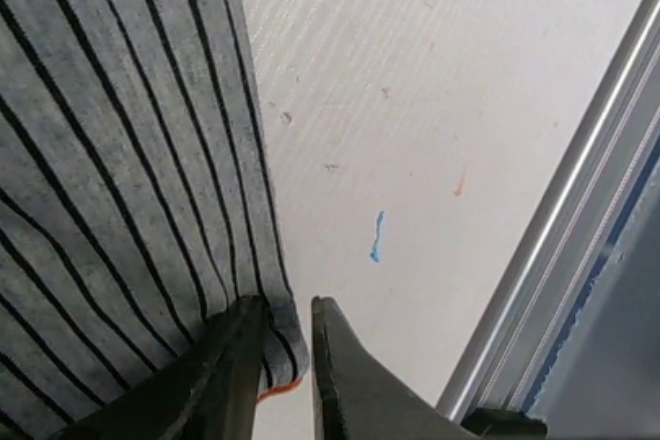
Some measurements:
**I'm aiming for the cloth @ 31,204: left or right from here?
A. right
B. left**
B.

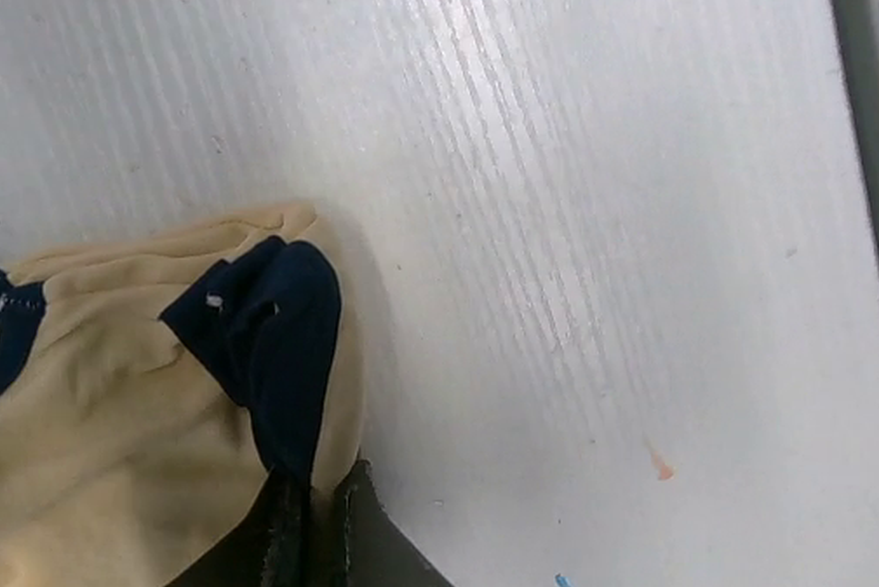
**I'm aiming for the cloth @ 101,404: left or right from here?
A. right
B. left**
B.

